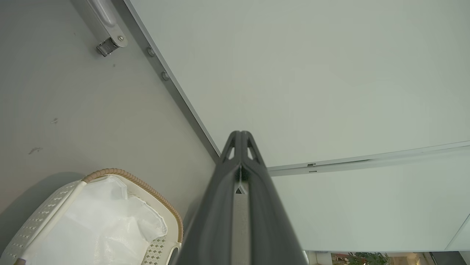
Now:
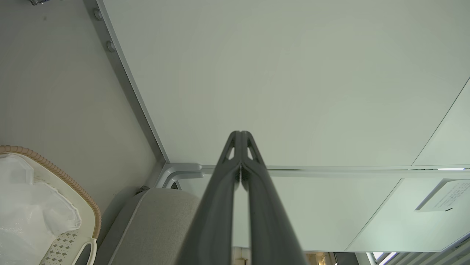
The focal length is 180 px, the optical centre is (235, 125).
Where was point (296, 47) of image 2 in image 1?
[340, 26]
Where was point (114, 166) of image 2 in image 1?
[184, 178]
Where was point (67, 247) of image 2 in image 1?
[159, 251]
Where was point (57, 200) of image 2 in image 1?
[147, 211]
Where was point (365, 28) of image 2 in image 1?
out of view
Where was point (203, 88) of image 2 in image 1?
[250, 93]
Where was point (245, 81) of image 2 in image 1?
[291, 76]
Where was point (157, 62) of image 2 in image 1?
[205, 79]
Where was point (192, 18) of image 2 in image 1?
[228, 30]
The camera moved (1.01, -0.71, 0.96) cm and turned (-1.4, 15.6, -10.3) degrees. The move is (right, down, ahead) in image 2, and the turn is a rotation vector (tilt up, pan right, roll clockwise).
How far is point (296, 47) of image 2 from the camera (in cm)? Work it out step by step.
Match in image 1: (340, 26)
Lens distortion: small
With the camera's turn undone = (340, 26) rotated by (1.4, -15.6, 10.3) degrees = (297, 47)
Parallax in x = 297 − 296 = 1 px, too small to triangulate
Depth by eye ≈ 50.9 cm
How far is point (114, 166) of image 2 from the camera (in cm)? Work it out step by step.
Match in image 1: (184, 178)
Lens distortion: small
With the camera's turn undone = (184, 178) rotated by (1.4, -15.6, 10.3) degrees = (116, 164)
Parallax in x = 116 − 114 = 2 px, too small to triangulate
Depth by eye ≈ 63.5 cm
